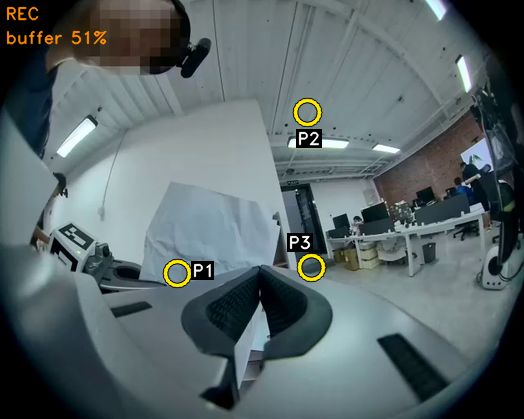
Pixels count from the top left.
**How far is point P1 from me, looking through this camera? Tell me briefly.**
Depth: 0.17 m.

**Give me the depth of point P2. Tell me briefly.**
1.68 m, roughly.

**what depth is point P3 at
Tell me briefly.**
Roughly 3.16 m from the viewpoint.

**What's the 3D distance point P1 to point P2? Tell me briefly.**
About 2.41 m.

